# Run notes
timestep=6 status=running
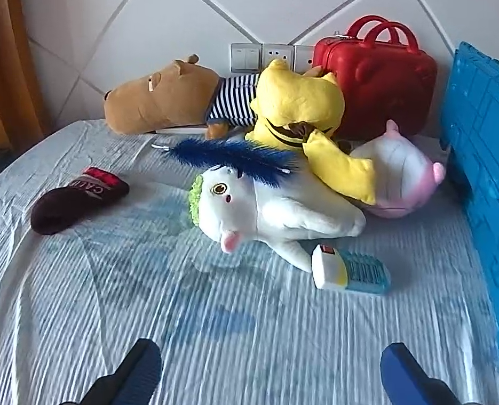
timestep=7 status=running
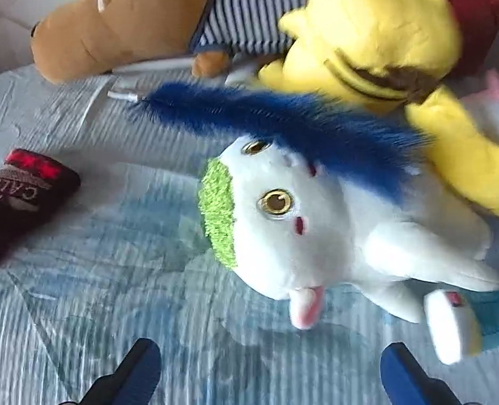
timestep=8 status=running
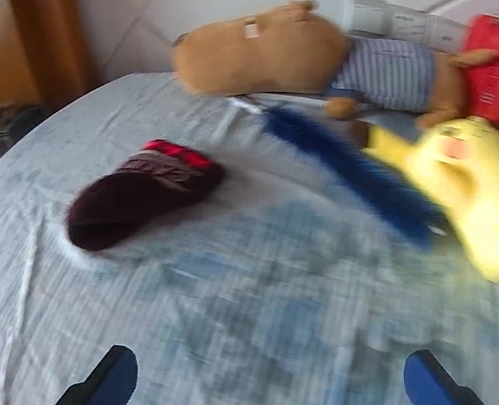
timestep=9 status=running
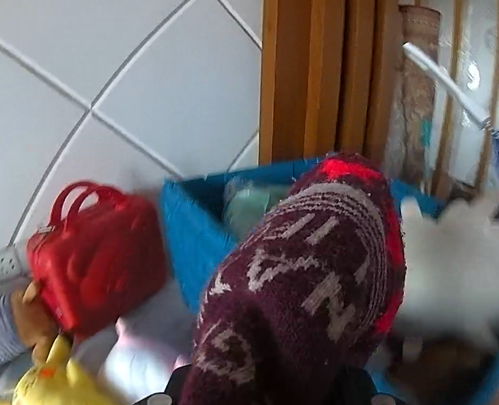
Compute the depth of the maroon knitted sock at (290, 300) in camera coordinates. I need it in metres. 0.079 m
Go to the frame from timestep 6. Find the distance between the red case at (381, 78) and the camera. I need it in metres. 0.626 m
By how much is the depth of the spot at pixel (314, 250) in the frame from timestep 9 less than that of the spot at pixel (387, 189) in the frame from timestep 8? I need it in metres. 0.284 m
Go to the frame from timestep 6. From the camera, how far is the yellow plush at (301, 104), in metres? 0.484 m
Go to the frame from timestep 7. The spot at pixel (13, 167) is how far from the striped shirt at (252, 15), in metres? 0.355 m
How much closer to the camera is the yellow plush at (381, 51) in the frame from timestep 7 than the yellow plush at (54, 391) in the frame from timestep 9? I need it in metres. 0.126 m
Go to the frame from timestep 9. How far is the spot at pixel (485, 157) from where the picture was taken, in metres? 1.151 m
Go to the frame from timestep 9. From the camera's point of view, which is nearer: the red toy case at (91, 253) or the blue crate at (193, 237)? the blue crate
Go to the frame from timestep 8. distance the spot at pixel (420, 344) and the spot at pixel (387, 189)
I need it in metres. 0.189 m
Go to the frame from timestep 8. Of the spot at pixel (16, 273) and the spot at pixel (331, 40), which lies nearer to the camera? the spot at pixel (16, 273)
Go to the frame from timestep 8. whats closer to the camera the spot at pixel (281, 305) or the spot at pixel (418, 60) the spot at pixel (281, 305)
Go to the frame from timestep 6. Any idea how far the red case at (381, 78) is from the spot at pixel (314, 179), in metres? 0.336 m
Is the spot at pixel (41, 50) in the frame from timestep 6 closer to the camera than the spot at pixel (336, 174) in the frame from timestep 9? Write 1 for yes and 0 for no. 0
